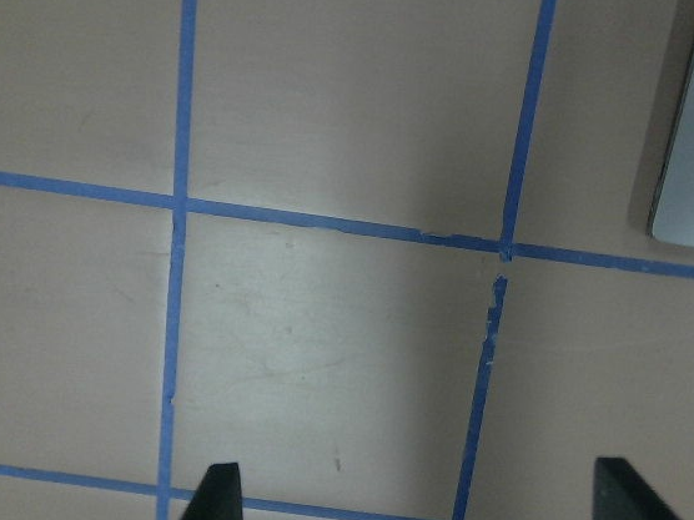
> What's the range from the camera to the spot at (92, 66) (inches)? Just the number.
16.2
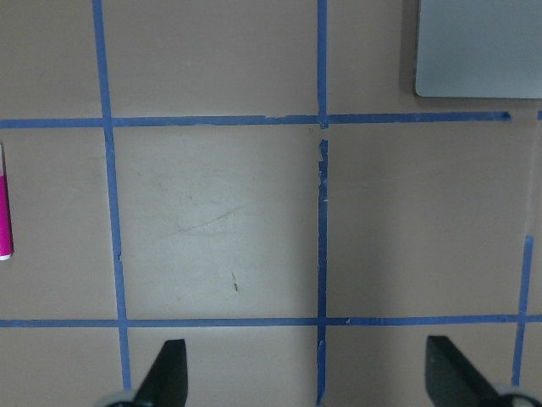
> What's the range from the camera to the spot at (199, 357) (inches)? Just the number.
19.1
